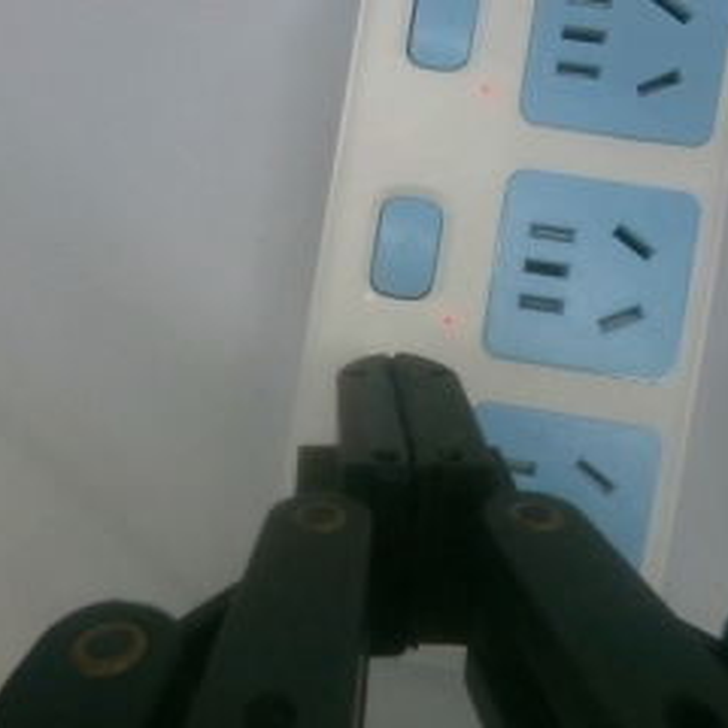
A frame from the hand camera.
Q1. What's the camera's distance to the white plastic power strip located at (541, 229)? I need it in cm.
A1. Estimated at 11.8 cm.

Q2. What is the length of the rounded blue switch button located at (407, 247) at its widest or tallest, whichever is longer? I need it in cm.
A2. 1.9 cm.

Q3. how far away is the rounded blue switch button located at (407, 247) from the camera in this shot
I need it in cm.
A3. Roughly 12.1 cm.

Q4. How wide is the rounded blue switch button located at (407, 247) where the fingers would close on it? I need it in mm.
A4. Something like 12 mm.

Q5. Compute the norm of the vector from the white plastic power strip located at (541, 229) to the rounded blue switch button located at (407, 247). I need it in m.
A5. Somewhere around 0.024 m.

